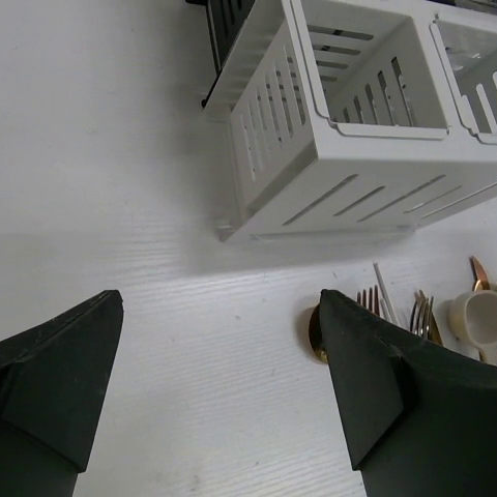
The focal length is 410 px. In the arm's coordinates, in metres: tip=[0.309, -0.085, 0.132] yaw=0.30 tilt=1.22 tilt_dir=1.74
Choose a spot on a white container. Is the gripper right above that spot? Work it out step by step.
White container: pixel (386, 136)
Spot straight below the gripper: (159, 335)
Offset right in the picture ≈ 0.082 m
Offset up in the picture ≈ 0.082 m
Picture right, in the arm's axes = (cos(yaw), sin(yaw)) = (cos(0.30), sin(0.30)) = (0.955, 0.296)
Picture up, in the arm's axes = (-sin(yaw), cos(yaw)) = (-0.296, 0.955)
Move = offset right × picture right + offset up × picture up = 0.082 × (0.955, 0.296) + 0.082 × (-0.296, 0.955) = (0.054, 0.103) m
New position = tip + move = (0.309, -0.085) + (0.054, 0.103) = (0.363, 0.018) m
Length of the move = √(0.054² + 0.103²) = 0.116 m
Lined up (within 0.02 m)? 0.116 ≥ 0.02, so no
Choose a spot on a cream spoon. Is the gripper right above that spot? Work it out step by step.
Cream spoon: pixel (478, 316)
Spot straight below the gripper: (159, 335)
Offset right in the picture ≈ 0.270 m
Offset up in the picture ≈ 0.022 m
Picture right, in the arm's axes = (cos(yaw), sin(yaw)) = (cos(0.30), sin(0.30)) = (0.955, 0.296)
Picture up, in the arm's axes = (-sin(yaw), cos(yaw)) = (-0.296, 0.955)
Move = offset right × picture right + offset up × picture up = 0.270 × (0.955, 0.296) + 0.022 × (-0.296, 0.955) = (0.251, 0.101) m
New position = tip + move = (0.309, -0.085) + (0.251, 0.101) = (0.560, 0.016) m
Length of the move = √(0.251² + 0.101²) = 0.271 m
Lined up (within 0.02 m)? 0.271 ≥ 0.02, so no
